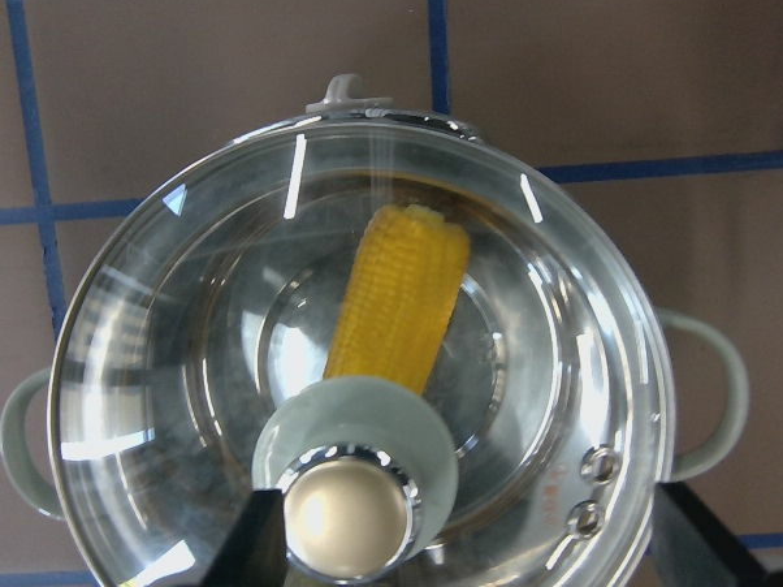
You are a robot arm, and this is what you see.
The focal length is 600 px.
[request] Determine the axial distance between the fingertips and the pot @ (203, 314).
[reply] Roughly 125 millimetres ahead of the tips.
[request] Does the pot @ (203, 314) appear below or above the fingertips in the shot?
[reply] The pot @ (203, 314) appears above the fingertips in the shot.
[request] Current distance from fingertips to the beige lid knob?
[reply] It measures 36 millimetres.
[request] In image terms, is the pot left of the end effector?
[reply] yes
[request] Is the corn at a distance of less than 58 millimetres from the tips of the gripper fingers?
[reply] no
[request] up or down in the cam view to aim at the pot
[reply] Up, toward the pot.
